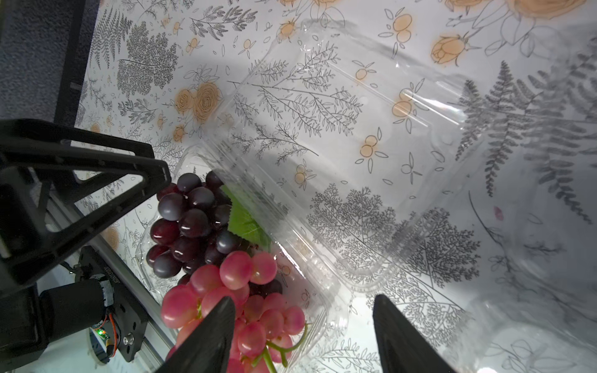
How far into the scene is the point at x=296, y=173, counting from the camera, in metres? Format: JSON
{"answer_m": 0.19}
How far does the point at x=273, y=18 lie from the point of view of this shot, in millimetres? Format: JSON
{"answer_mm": 208}
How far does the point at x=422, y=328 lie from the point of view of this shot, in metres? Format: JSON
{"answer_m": 0.14}
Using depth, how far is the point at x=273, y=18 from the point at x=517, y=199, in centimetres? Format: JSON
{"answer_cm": 24}
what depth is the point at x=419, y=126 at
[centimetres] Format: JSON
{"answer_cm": 15}
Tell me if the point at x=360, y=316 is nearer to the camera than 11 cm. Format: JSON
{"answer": false}
